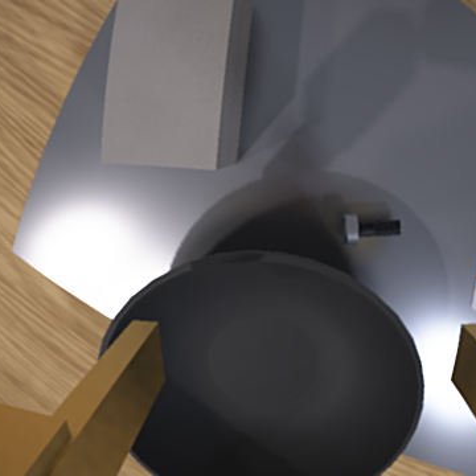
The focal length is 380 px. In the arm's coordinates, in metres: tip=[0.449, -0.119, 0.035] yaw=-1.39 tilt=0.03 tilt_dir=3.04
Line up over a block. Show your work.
Block: pixel (176, 82)
Spot straight below the gripper: (304, 288)
Gap right in the picture ≈ -0.046 m
Gap up in the picture ≈ 0.087 m
Picture right, in the arm's axes = (cos(yaw), sin(yaw)) = (cos(-1.39), sin(-1.39)) = (0.180, -0.984)
Picture up, in the arm's axes = (-sin(yaw), cos(yaw)) = (0.984, 0.180)
Move = gap right × picture right + gap up × picture up = -0.046 × (0.180, -0.984) + 0.087 × (0.984, 0.180) = (0.077, 0.061) m
Goal = tip + move = (0.449, -0.119) + (0.077, 0.061) = (0.526, -0.058) m
Distance to move = √(0.077² + 0.061²) = 0.098 m
Lined up to begin with (within 0.02 m)? 0.098 ≥ 0.02, so no
